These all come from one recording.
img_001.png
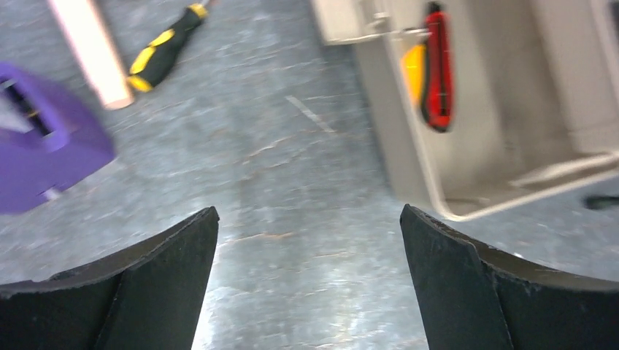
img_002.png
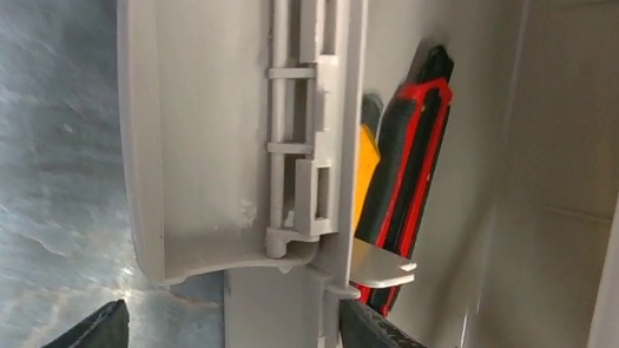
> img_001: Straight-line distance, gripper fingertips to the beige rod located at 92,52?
roughly 27.7 cm
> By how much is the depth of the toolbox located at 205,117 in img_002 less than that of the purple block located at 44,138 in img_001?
10.6 cm
